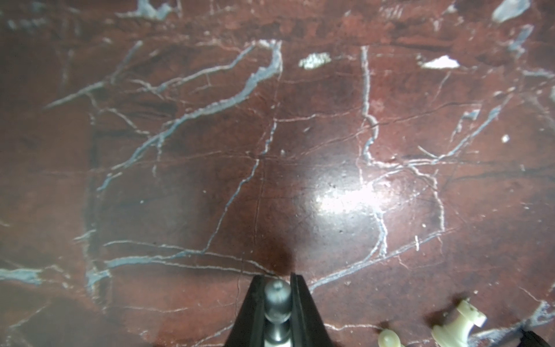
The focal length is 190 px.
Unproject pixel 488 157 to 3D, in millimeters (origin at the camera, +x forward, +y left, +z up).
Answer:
(89, -97, 7)

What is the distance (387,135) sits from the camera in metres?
0.083

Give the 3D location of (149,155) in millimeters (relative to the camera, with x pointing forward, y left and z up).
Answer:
(79, 52, 7)

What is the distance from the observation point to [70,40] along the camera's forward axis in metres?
0.065

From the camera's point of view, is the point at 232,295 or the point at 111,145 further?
the point at 232,295

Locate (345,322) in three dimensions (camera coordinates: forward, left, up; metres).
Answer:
(0.118, -0.042, -0.085)

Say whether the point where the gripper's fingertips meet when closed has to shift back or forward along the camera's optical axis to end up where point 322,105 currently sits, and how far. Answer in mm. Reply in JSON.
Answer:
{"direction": "back", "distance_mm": 18}

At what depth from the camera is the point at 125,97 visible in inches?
2.83

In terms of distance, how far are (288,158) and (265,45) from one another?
40mm

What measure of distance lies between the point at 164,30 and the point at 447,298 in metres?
0.191

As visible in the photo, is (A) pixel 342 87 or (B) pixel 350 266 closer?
(A) pixel 342 87

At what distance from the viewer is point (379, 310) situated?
0.116 metres

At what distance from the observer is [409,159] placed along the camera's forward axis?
87 millimetres

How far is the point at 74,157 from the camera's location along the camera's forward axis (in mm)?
78

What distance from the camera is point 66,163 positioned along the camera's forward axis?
78mm

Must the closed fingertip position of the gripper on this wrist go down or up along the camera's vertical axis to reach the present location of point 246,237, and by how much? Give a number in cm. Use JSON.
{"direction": "up", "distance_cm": 2.1}

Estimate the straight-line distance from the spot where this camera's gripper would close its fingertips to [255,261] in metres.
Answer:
0.014

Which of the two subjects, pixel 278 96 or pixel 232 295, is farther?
pixel 232 295

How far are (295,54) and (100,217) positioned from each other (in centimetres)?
10.5

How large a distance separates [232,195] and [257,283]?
0.037 meters

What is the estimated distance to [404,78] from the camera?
0.249 ft

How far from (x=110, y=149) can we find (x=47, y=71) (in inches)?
1.18

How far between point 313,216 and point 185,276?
7.2 cm

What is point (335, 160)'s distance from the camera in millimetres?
85

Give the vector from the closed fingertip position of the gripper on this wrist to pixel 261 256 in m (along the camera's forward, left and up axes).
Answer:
(0.003, 0.008, 0.011)
